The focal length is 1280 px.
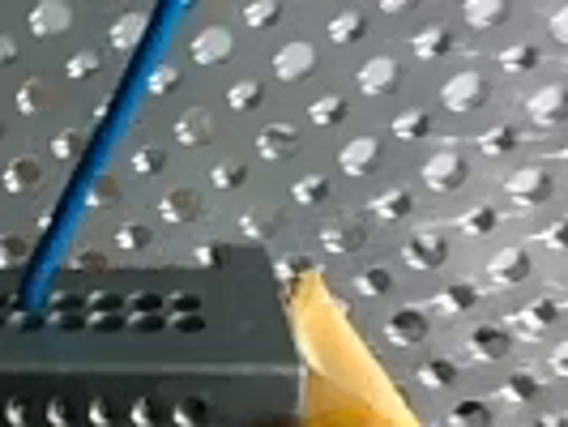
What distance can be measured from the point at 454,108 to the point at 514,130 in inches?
0.59

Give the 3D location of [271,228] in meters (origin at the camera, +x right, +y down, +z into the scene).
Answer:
(-0.003, 0.004, 0.325)

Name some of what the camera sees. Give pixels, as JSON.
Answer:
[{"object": "blue cable", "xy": [164, 19]}, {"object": "dark grey connector", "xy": [66, 343]}]

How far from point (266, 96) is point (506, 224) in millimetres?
66

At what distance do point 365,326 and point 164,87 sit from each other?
0.08m

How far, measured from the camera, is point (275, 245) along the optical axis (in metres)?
0.32

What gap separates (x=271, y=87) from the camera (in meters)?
0.31

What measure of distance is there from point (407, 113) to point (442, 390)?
71 millimetres

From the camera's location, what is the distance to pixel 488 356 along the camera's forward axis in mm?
336

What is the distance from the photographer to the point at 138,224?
320 mm

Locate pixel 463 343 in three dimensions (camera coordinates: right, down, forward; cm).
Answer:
(4.3, 3.2, 33.4)

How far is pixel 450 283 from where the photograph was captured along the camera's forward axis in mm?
330

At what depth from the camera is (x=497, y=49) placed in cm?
31.5

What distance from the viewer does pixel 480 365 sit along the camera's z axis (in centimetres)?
33.6

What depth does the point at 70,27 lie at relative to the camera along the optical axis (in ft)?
1.00
